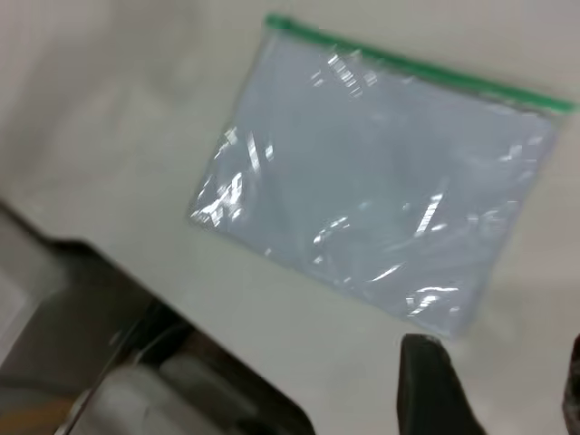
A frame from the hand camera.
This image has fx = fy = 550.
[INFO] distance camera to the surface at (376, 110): 555 mm
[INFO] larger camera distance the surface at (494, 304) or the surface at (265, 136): the surface at (265, 136)
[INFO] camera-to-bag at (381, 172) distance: 547 mm
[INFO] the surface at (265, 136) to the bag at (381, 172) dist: 132 mm
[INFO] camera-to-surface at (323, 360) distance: 549 mm
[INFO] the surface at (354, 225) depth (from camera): 550 mm
